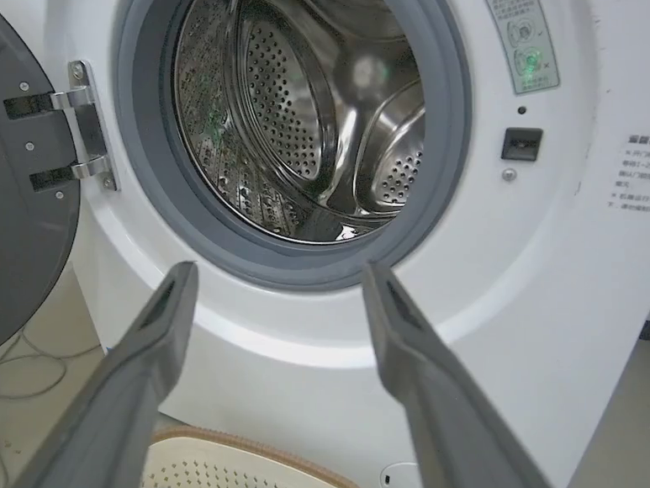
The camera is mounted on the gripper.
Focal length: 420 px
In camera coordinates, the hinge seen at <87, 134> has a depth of 42 cm.
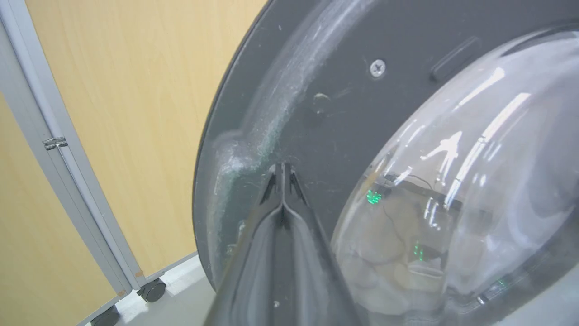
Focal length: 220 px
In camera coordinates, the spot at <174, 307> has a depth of 60 cm.
